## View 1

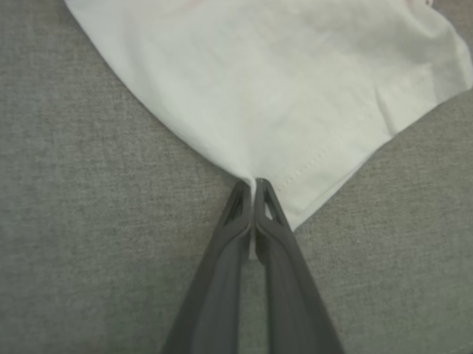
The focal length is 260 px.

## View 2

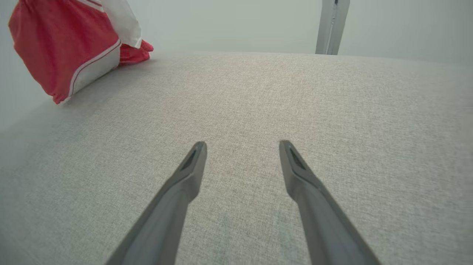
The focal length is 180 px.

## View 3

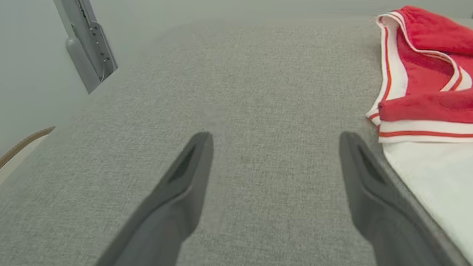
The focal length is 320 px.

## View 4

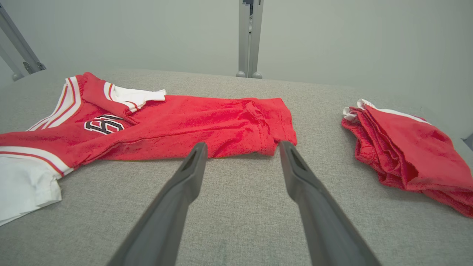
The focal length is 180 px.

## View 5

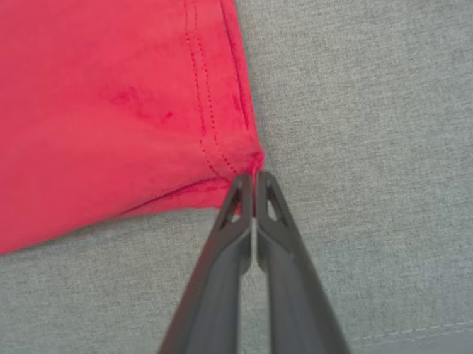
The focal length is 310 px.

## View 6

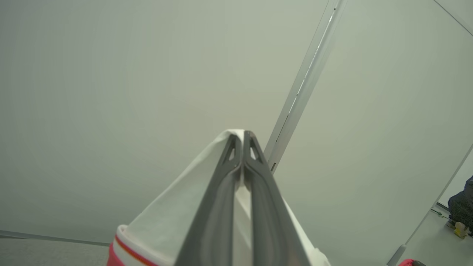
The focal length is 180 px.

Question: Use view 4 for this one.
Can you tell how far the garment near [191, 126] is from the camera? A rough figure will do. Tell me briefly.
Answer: 26 cm from the camera.

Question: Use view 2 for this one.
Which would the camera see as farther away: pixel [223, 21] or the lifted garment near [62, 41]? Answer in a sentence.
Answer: That would be pixel [223, 21].

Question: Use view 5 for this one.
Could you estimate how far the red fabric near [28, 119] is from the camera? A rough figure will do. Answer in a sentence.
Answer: The red fabric near [28, 119] sits about 16 cm away.

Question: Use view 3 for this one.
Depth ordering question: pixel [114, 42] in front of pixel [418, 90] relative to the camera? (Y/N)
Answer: N.

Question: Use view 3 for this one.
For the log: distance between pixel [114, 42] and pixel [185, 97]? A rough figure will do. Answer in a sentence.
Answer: I get 72 cm.

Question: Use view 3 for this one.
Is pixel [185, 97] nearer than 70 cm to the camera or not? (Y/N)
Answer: Y.

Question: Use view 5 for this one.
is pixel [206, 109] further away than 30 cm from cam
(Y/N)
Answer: N.

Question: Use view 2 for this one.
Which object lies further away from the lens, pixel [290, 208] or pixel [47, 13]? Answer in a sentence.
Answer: Pixel [47, 13] is farther.

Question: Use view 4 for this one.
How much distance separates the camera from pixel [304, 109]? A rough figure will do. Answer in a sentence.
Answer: It's 34 cm away.

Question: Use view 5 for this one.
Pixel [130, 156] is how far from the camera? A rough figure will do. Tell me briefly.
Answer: Maybe 14 cm.

